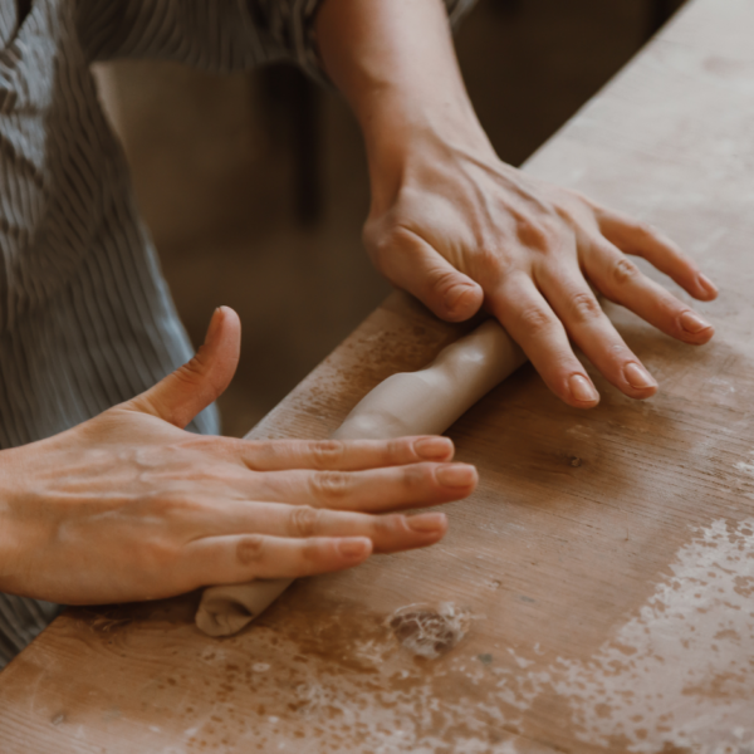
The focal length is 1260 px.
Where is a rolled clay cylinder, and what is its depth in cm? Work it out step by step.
Position in the image: (385, 422)
Edge pixels: (201, 628), (500, 327)
Span in pixels = sqrt((500 - 201)^2 + (628 - 327)^2) = 424 px
Actual span ≈ 16.5 cm
Distance = focal length * actual span / span in pixels = 1260 * 16.5 / 424 = 49.0 cm
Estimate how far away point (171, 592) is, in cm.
43.6
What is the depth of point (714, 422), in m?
0.494
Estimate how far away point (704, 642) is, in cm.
42.8
